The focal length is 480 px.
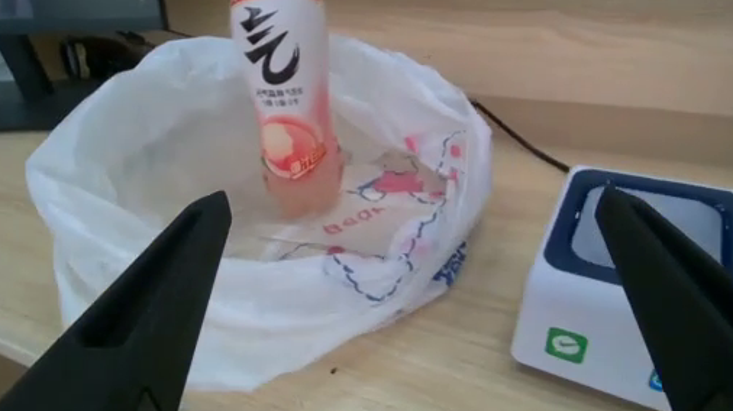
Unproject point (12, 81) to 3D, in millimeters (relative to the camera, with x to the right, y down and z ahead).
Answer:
(-573, -200, 789)

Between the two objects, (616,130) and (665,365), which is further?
(616,130)

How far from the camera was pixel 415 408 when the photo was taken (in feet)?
0.767

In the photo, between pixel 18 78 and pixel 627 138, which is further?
pixel 18 78

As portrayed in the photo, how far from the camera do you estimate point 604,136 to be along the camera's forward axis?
1.606ft

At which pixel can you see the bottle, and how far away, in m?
[283, 81], 0.341 m

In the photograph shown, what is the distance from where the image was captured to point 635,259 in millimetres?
101

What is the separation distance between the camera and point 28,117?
0.649 m

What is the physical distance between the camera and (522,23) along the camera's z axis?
56.5 centimetres

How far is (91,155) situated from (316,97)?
0.159 m

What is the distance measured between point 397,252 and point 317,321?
0.198ft

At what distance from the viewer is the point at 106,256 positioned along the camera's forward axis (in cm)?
27.7

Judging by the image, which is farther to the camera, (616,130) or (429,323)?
(616,130)

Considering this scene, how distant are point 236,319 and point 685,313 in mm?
230

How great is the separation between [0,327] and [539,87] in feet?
1.915

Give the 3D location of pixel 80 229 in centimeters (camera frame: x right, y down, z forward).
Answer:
(-16.9, 1.5, 28.4)

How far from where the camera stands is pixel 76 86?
753 mm

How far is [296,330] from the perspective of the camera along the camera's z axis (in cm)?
25.6

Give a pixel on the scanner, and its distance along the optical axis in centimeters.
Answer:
[590,300], 21.4 centimeters

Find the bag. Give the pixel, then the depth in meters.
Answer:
(138,181), 0.364 meters
